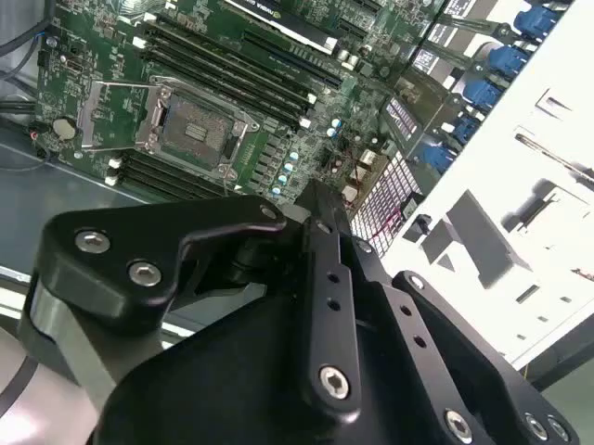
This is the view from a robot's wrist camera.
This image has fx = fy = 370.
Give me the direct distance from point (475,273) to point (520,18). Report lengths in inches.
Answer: The distance separating point (475,273) and point (520,18) is roughly 12.5 inches.
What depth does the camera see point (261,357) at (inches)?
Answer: Point (261,357) is at a depth of 2.8 inches.
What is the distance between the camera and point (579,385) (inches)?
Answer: The depth of point (579,385) is 66.4 inches.
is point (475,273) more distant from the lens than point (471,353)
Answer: yes
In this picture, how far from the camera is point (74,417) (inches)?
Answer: From the lens, point (74,417) is about 15.4 inches away.
